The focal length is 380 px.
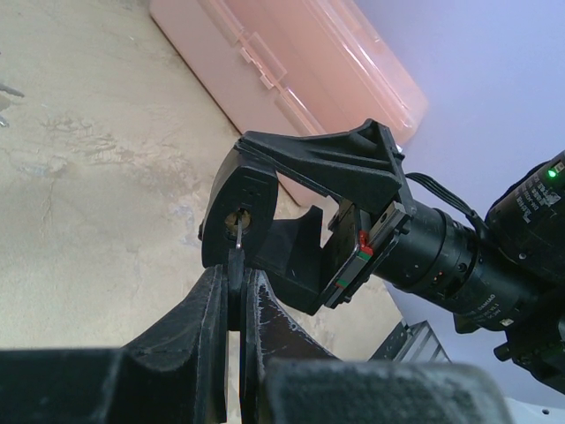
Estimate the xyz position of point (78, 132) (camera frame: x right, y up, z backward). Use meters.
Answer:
(-0.217, 0.084, -0.389)

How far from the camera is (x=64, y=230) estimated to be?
1.083 feet

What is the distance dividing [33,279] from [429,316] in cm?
64.5

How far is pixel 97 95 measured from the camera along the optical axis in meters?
0.433

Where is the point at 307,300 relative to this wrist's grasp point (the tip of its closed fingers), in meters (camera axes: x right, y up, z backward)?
(0.032, -0.028, -0.082)

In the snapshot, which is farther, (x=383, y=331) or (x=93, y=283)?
(x=383, y=331)

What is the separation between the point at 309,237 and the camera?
0.263 m

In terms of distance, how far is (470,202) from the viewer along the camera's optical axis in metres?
0.637

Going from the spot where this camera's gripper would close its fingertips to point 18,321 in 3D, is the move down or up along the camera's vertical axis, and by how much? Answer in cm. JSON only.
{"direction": "down", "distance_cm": 5.8}

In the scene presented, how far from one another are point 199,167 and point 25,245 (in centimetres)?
23.7

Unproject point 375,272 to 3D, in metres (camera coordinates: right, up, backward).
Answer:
(0.059, -0.038, -0.244)

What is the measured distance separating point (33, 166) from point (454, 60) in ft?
1.988

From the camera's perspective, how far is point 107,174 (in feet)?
1.278

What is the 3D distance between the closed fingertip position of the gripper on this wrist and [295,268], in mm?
87

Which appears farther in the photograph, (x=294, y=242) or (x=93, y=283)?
(x=93, y=283)

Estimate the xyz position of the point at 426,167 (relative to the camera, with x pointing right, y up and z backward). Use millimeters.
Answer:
(246, 76, -665)

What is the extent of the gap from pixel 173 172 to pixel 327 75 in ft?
0.765

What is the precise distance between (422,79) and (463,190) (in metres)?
0.195

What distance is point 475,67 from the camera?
60.1 cm

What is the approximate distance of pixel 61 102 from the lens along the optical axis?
393mm

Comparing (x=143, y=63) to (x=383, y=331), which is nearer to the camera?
(x=143, y=63)

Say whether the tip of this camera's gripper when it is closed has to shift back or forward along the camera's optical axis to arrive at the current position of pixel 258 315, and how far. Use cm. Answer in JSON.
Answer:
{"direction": "back", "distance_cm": 5.4}

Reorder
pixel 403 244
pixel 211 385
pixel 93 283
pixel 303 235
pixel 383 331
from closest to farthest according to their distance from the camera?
pixel 211 385 < pixel 403 244 < pixel 303 235 < pixel 93 283 < pixel 383 331

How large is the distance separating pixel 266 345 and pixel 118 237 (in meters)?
0.330

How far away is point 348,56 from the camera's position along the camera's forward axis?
0.479m

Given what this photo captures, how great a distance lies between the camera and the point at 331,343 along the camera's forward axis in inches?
20.13

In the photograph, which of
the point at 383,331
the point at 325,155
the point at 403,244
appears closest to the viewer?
the point at 325,155
